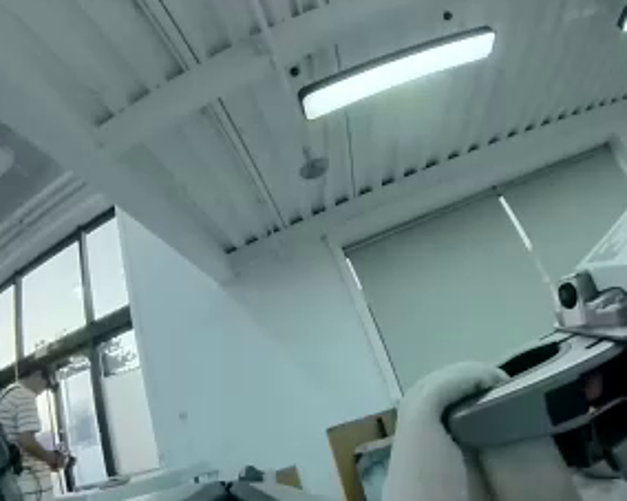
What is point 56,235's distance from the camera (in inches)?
170.77

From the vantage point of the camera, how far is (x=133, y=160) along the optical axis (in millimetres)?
1889

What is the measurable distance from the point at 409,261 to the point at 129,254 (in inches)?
125.57

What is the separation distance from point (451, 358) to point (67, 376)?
467.5cm

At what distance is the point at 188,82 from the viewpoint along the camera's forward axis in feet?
5.436

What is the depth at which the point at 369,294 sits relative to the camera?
3.337 metres

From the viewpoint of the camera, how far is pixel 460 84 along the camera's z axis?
105.17 inches

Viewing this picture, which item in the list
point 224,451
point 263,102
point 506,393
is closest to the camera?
point 506,393

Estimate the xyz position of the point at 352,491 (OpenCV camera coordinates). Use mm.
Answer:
(432, 1988, 2423)

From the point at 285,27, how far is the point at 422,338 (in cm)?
267.9

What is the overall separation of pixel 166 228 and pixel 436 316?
8.279 feet

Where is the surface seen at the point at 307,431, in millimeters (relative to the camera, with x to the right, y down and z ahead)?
(11, 1590, 2716)

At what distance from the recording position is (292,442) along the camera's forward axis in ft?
8.805

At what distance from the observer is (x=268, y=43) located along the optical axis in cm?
164.2

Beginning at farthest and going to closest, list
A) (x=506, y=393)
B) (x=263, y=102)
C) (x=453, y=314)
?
(x=453, y=314)
(x=263, y=102)
(x=506, y=393)

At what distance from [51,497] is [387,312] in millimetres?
3096

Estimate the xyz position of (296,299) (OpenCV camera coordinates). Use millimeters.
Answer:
(-151, 466, 3254)

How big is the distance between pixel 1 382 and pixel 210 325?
13.173ft

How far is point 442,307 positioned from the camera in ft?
10.541

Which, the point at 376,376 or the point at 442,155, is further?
the point at 442,155

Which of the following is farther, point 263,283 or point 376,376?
point 263,283

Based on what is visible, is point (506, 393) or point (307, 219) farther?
point (307, 219)

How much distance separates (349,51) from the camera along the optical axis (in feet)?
6.624
